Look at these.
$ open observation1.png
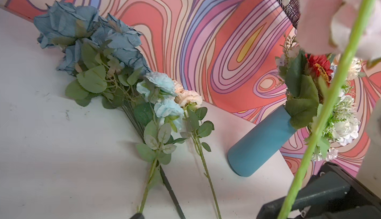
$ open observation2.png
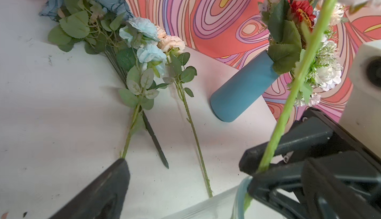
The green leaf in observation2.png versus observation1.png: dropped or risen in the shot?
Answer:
risen
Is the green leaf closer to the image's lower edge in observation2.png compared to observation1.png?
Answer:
no
